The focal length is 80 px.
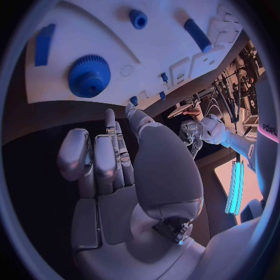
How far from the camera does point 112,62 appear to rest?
8.6 cm

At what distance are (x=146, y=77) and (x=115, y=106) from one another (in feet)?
0.372

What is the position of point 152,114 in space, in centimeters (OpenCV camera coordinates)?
(12.0, -16.5, 61.6)

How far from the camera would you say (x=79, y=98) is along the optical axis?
0.110m

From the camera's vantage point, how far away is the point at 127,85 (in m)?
0.153

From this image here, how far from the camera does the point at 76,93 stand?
0.271 feet

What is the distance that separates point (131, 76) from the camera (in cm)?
13.2

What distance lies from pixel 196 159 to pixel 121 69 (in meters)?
3.468

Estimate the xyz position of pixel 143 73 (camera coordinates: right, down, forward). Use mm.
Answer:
(12, -108, 138)

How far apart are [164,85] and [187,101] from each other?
5.380ft

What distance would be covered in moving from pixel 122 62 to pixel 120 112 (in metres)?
0.190

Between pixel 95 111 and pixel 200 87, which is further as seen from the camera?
pixel 200 87

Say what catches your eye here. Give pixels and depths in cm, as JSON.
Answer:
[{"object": "gear", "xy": [88, 75], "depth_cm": 7.0}]

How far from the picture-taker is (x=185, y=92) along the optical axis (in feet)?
1.236

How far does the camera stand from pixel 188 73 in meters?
0.175

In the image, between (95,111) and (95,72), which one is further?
(95,111)

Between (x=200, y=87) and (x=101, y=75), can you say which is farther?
(x=200, y=87)

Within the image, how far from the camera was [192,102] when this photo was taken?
4.389 ft
